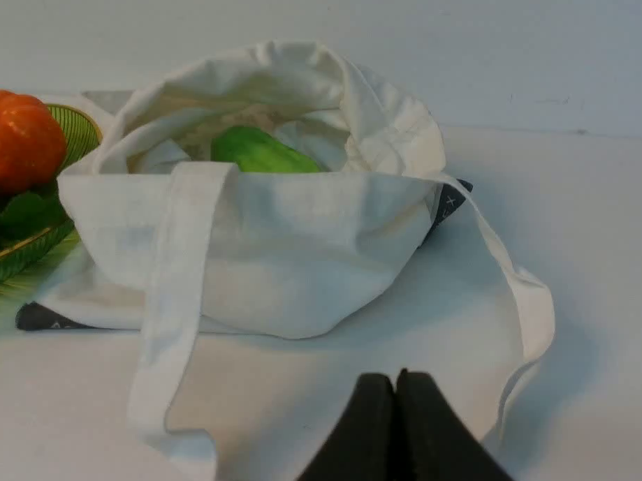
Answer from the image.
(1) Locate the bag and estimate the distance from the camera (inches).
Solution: (278,237), 12 in
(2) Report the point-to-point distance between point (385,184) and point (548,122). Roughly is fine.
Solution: 12 in
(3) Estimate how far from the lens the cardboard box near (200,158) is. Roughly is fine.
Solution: This photo doesn't show any cardboard box.
